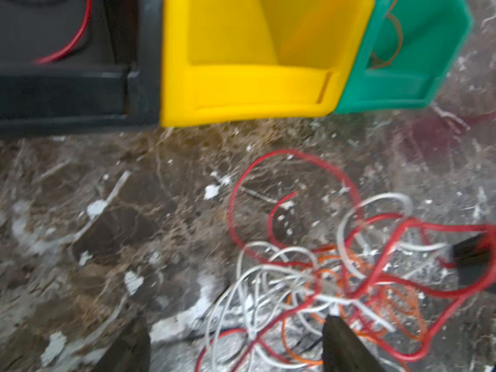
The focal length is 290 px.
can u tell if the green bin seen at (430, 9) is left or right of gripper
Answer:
Right.
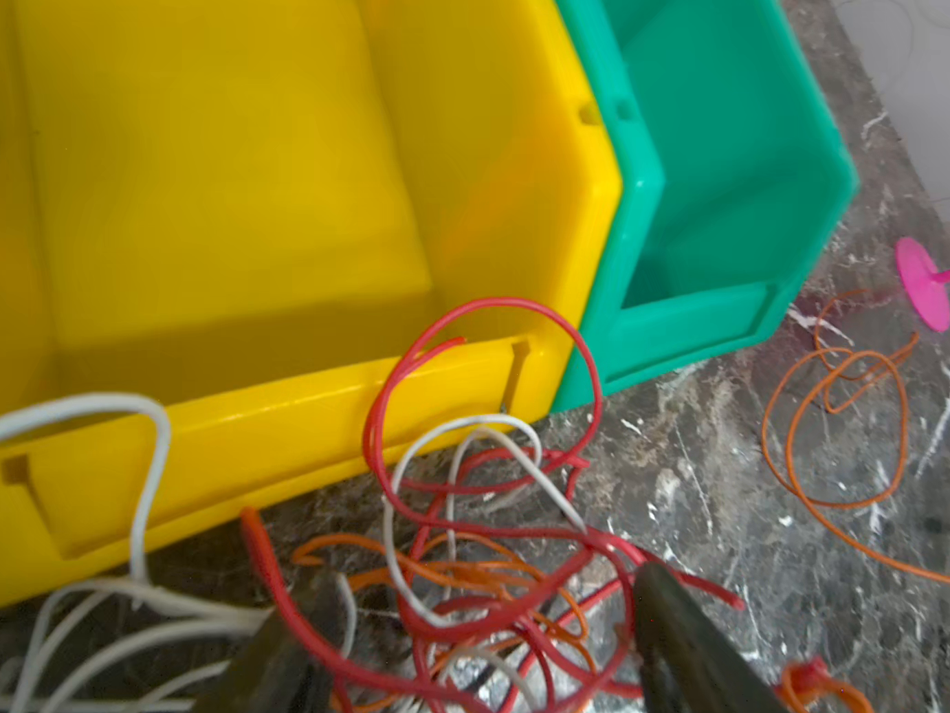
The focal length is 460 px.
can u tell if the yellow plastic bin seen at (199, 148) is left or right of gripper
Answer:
Left.
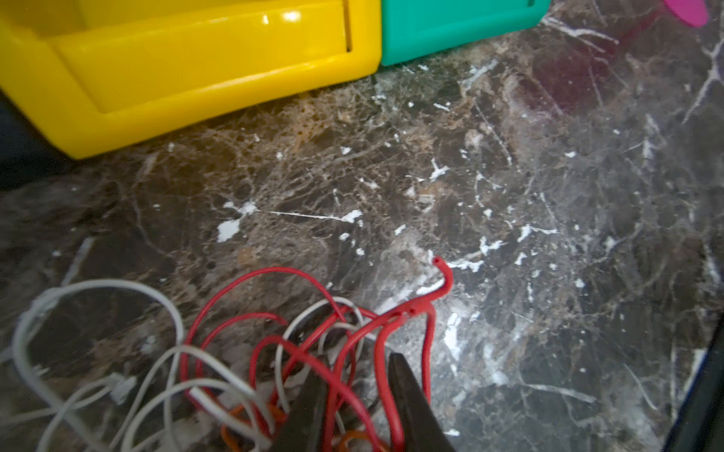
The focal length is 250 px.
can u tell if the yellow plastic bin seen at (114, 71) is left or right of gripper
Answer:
Left.
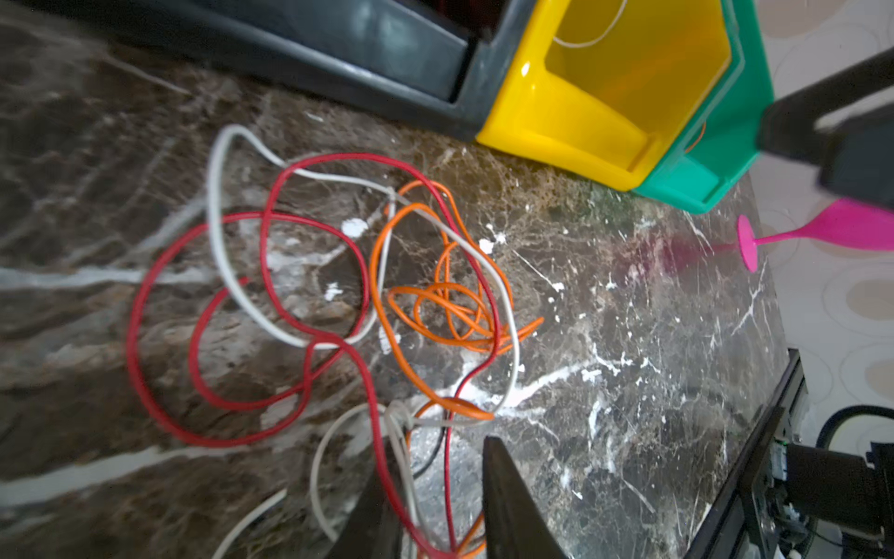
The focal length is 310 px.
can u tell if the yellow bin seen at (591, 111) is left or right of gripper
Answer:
Right.
